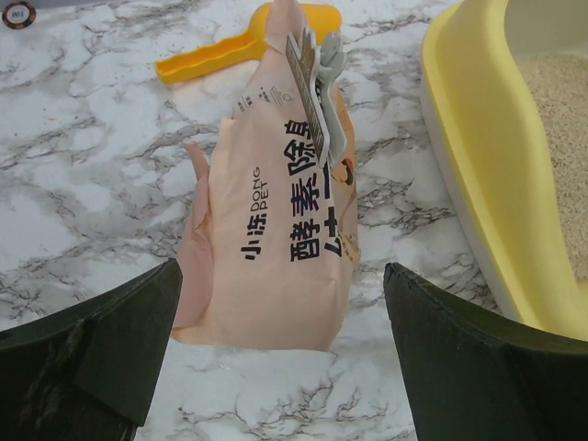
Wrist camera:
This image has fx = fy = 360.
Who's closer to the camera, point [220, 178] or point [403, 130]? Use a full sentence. When point [220, 178] and point [403, 130] are compared by distance to the camera, the closer is point [220, 178].
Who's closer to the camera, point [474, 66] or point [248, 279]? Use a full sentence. When point [474, 66] and point [248, 279] are compared by distance to the camera, the closer is point [248, 279].
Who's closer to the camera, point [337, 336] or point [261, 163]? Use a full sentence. When point [337, 336] and point [261, 163] are compared by distance to the camera, the closer is point [261, 163].
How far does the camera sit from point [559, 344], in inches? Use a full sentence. The z-distance from the camera to point [559, 344] is 2.8 inches.
